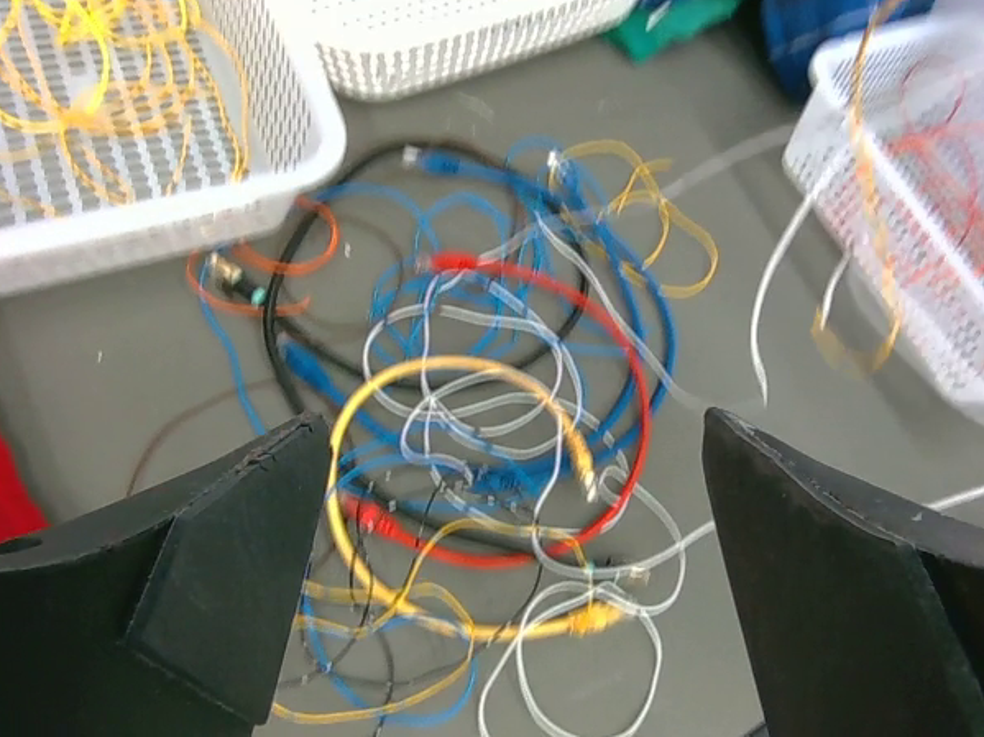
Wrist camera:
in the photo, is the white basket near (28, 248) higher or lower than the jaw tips higher
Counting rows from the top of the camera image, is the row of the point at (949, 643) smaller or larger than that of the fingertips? larger
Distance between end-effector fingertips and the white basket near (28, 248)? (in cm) roughly 27.6 centimetres
